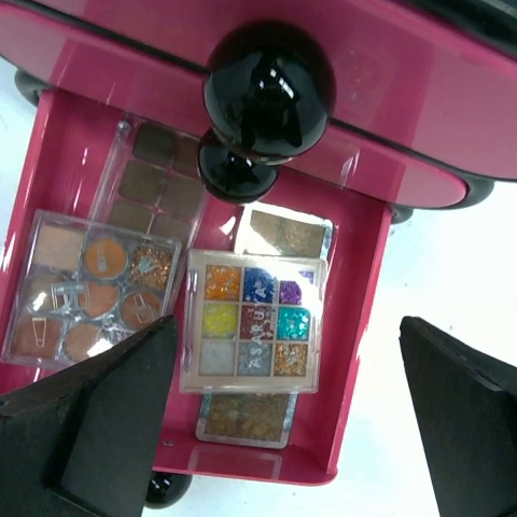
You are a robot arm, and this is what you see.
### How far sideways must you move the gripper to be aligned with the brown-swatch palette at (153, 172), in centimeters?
Left: 7.0 cm

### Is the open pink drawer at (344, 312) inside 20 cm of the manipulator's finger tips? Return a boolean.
True

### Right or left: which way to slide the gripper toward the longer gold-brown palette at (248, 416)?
Left

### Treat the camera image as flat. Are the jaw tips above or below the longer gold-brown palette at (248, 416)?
Above

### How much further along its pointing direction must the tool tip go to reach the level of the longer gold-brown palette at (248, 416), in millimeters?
7 mm

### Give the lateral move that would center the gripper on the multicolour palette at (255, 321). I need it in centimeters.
Left: 1.6 cm

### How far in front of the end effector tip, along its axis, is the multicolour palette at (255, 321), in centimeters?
3.7 cm

